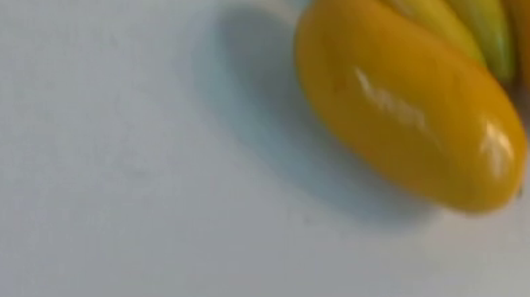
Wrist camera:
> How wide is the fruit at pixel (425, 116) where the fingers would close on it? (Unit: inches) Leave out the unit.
2.3
